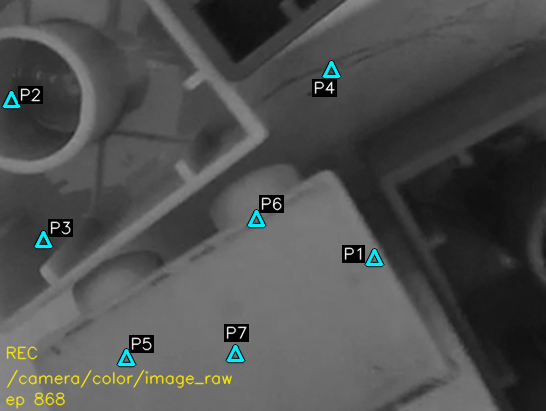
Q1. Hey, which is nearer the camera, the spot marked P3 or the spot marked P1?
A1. spot marked P1

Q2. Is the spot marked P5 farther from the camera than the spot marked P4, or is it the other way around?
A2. spot marked P4

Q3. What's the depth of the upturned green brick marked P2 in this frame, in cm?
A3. 7.8

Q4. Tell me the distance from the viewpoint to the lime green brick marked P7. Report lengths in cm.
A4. 6.4

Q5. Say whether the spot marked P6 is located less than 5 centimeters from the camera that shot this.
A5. No

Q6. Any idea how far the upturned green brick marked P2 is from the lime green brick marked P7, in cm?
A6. 3.6

